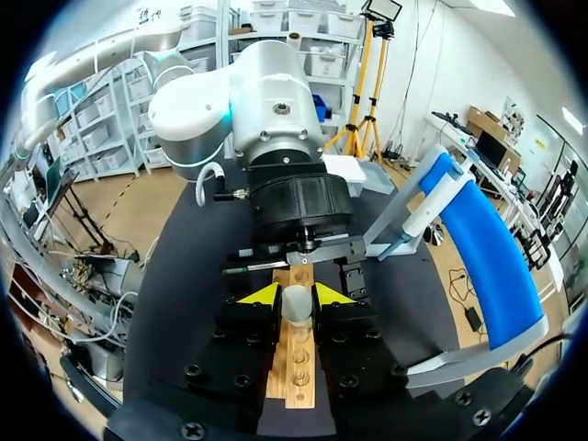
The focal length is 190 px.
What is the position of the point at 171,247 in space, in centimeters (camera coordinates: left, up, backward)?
(29.8, -7.9, -38.3)

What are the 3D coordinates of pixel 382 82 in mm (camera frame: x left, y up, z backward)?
(-995, 1548, -1724)

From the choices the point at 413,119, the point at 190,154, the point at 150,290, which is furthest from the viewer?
the point at 413,119

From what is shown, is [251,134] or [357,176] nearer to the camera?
[251,134]

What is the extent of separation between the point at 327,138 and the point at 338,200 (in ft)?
7.075

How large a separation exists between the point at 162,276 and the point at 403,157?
114.56 inches

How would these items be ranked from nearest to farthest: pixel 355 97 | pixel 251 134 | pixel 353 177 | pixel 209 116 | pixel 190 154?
1. pixel 251 134
2. pixel 209 116
3. pixel 190 154
4. pixel 353 177
5. pixel 355 97

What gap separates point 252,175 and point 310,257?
0.081 meters

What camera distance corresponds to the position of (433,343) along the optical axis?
0.249 metres

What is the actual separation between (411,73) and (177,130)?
8.617ft

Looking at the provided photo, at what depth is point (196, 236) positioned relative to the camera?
41.4cm

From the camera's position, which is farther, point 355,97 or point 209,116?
point 355,97

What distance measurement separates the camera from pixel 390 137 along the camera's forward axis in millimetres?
2250

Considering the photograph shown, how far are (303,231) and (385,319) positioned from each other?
0.307 m

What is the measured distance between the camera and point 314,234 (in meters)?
0.126

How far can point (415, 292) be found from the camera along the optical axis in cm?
33.5

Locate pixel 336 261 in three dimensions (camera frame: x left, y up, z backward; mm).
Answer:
(-37, -45, -180)

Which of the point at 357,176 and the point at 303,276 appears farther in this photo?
the point at 357,176

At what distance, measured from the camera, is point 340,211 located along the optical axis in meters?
0.106

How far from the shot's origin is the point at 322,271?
37.6 cm

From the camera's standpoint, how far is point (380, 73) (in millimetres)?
1342

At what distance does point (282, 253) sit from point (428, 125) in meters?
2.882

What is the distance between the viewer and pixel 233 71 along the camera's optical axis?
178 mm
